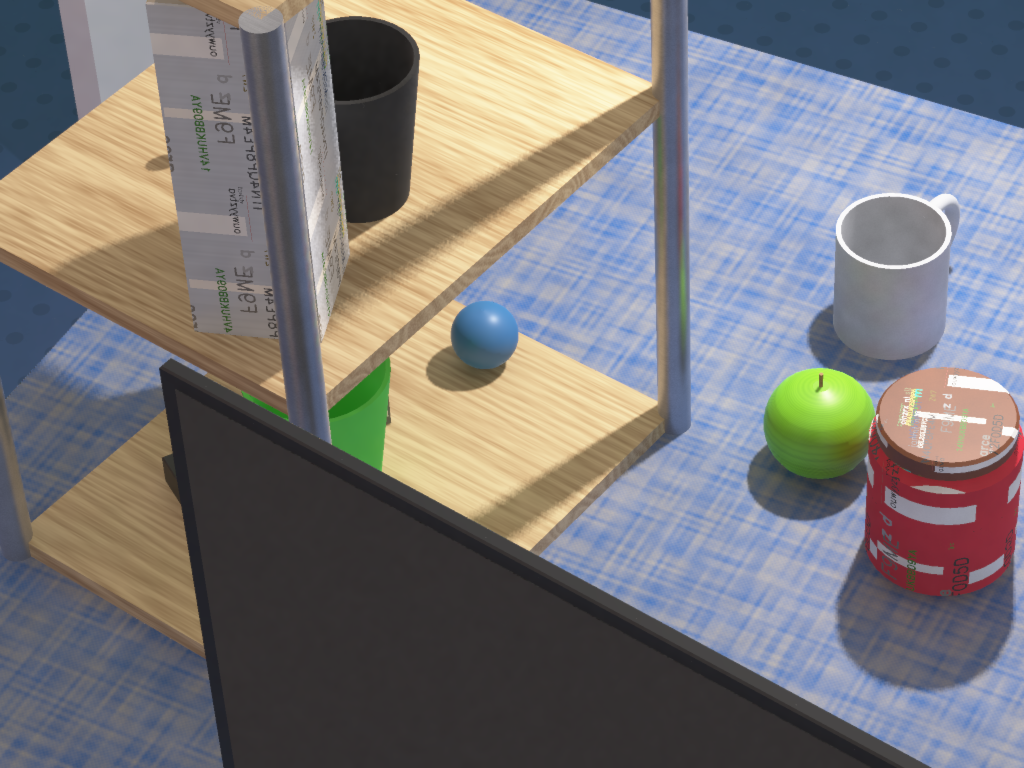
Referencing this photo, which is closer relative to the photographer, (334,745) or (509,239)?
(334,745)

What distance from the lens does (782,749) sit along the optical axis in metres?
1.343

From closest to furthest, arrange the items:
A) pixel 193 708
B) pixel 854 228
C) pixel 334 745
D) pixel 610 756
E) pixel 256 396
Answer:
1. pixel 610 756
2. pixel 334 745
3. pixel 256 396
4. pixel 193 708
5. pixel 854 228

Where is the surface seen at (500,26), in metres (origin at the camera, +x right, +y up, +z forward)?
(-0.007, 0.208, 1.934)

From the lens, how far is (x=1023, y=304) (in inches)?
83.92

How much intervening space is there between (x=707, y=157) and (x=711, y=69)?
0.313ft

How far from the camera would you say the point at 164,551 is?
6.531 ft

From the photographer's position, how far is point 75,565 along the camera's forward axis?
1.986 metres

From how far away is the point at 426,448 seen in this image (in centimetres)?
204.4

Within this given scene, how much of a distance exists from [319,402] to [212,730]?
0.290 m

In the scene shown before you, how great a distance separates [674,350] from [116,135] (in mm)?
368

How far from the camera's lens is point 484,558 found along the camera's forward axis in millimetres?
1402

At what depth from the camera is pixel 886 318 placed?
6.810 ft

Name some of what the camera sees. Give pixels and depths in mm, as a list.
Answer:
- box (230, 167): 1670 mm
- mug (893, 273): 2049 mm

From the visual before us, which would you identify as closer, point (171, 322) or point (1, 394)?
point (171, 322)

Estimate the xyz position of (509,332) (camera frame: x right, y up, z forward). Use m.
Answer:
(-0.002, 0.032, 2.070)

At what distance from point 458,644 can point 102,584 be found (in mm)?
561

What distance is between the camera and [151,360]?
212.9 centimetres
